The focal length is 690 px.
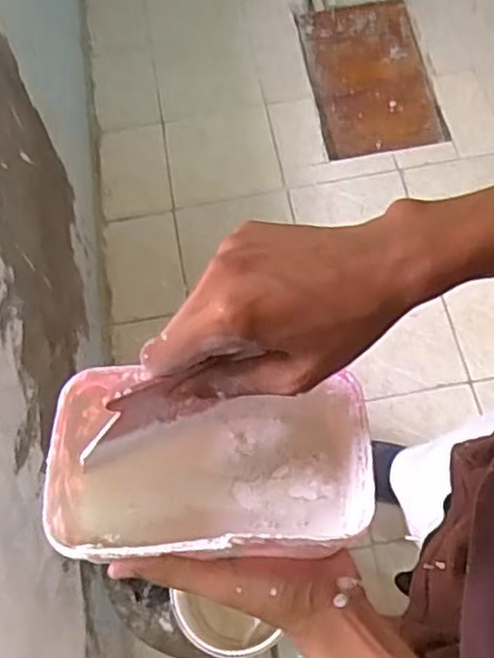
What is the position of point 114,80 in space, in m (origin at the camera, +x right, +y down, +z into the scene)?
(-0.382, -0.718, 1.956)

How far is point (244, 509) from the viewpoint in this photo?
17.94 inches

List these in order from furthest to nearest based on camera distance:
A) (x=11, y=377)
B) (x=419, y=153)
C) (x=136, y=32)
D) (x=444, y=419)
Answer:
(x=136, y=32) > (x=419, y=153) > (x=444, y=419) > (x=11, y=377)

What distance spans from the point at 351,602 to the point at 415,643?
82mm

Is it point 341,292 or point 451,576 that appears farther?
point 451,576

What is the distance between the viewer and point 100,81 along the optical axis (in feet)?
6.432

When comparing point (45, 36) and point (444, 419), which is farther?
point (45, 36)

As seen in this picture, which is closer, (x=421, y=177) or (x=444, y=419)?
(x=444, y=419)

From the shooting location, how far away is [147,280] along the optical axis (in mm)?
1777

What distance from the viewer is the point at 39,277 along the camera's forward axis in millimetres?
1257

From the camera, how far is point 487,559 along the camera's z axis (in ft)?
1.398

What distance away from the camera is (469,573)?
43.5 centimetres

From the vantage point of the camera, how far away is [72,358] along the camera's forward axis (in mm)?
1359

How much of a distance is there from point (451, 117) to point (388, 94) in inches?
7.45

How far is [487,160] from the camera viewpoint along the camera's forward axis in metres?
1.899

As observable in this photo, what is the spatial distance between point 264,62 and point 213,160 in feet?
1.172

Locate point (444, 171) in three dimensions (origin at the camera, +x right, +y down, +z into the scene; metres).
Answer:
(0.537, -0.430, 1.869)

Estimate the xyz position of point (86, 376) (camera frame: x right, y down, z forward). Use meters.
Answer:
(-0.098, 0.028, 0.422)

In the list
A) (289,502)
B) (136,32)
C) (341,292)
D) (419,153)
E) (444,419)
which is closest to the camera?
(341,292)

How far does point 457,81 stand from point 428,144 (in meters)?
0.317

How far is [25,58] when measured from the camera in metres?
1.812

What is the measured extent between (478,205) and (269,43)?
1.842m

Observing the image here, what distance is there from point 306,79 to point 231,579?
180.2cm
